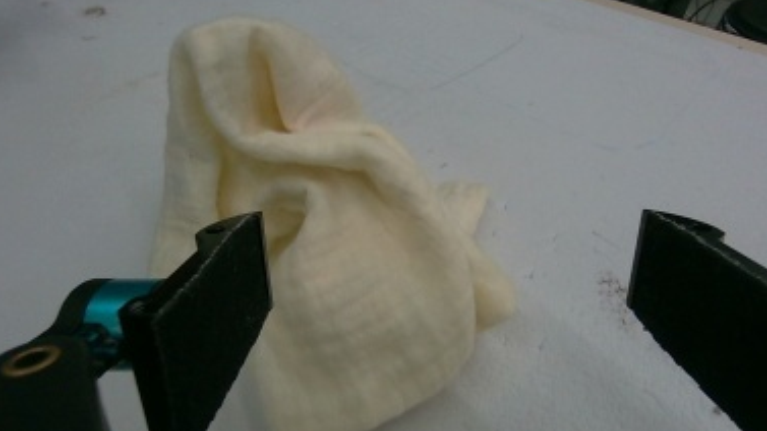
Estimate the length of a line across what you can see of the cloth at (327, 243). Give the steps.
Physical size ≈ 13.8 cm
Opposite edges: (175, 42), (438, 389)
Size in pixels = √((438 − 175)² + (389 − 42)²) = 435 px
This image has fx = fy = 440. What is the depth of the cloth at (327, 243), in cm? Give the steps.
Depth = focal length × physical size ÷ size in pixels = 440 × 13.8 ÷ 435 = 14.0 cm
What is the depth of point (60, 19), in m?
0.369
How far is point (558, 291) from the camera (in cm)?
18.6
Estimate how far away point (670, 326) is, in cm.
8.6
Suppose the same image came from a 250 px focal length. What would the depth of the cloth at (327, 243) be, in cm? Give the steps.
Depth = focal length × physical size ÷ size in pixels = 250 × 13.8 ÷ 435 = 7.9 cm
